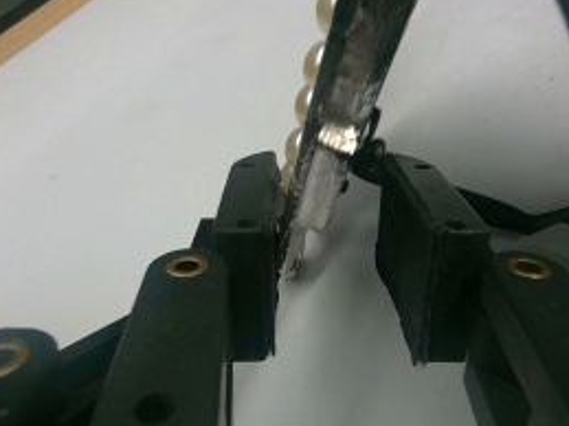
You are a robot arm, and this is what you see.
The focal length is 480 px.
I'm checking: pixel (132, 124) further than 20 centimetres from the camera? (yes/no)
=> Yes.
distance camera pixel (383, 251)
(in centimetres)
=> Roughly 11.4 centimetres.
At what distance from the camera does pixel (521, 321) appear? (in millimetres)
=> I'd say 65 millimetres.
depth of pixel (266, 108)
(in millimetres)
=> That's 221 millimetres.
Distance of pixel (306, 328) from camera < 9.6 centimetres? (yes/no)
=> No.
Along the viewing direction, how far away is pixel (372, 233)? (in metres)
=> Approximately 0.165 metres.
